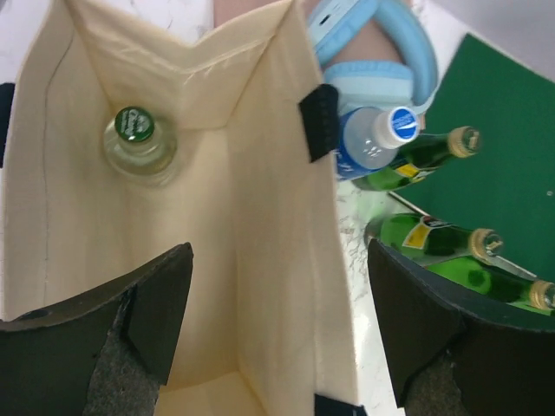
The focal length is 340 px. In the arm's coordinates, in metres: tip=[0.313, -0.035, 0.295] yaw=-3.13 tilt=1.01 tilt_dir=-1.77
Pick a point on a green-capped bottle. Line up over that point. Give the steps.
Green-capped bottle: at (425, 155)
Going straight down, the gripper lands at: (209, 245)
Offset right in the picture ≈ 0.207 m
Offset up in the picture ≈ 0.094 m
Picture right, in the arm's axes = (cos(yaw), sin(yaw)) = (cos(-3.13), sin(-3.13)) = (-1.000, -0.012)
Picture up, in the arm's axes = (-sin(yaw), cos(yaw)) = (0.012, -1.000)
Move = offset right × picture right + offset up × picture up = 0.207 × (-1.000, -0.012) + 0.094 × (0.012, -1.000) = (-0.206, -0.096) m
New position = tip + move = (0.313, -0.035) + (-0.206, -0.096) = (0.107, -0.131) m
Length of the move = √((-0.206)² + (-0.096)²) = 0.227 m
Lined up before the move (within 0.02 m)? 0.227 ≥ 0.02, so no
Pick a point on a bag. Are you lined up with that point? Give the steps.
Bag: at (266, 342)
Going straight down, the gripper lands at: (209, 245)
Offset right in the picture ≈ 0.038 m
Offset up in the picture ≈ -0.085 m
Picture right, in the arm's axes = (cos(yaw), sin(yaw)) = (cos(-3.13), sin(-3.13)) = (-1.000, -0.012)
Picture up, in the arm's axes = (-sin(yaw), cos(yaw)) = (0.012, -1.000)
Move = offset right × picture right + offset up × picture up = 0.038 × (-1.000, -0.012) + (-0.085) × (0.012, -1.000) = (-0.039, 0.085) m
New position = tip + move = (0.313, -0.035) + (-0.039, 0.085) = (0.274, 0.050) m
Length of the move = √((-0.039)² + 0.085²) = 0.094 m
Lined up (within 0.02 m)? 0.094 ≥ 0.02, so no
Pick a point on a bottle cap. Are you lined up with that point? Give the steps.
Bottle cap: at (133, 123)
Going straight down, the gripper lands at: (209, 245)
Offset right in the picture ≈ -0.073 m
Offset up in the picture ≈ 0.090 m
Picture right, in the arm's axes = (cos(yaw), sin(yaw)) = (cos(-3.13), sin(-3.13)) = (-1.000, -0.012)
Picture up, in the arm's axes = (-sin(yaw), cos(yaw)) = (0.012, -1.000)
Move = offset right × picture right + offset up × picture up = -0.073 × (-1.000, -0.012) + 0.090 × (0.012, -1.000) = (0.074, -0.089) m
New position = tip + move = (0.313, -0.035) + (0.074, -0.089) = (0.387, -0.124) m
Length of the move = √(0.074² + (-0.089)²) = 0.116 m
Lined up (within 0.02 m)? 0.116 ≥ 0.02, so no
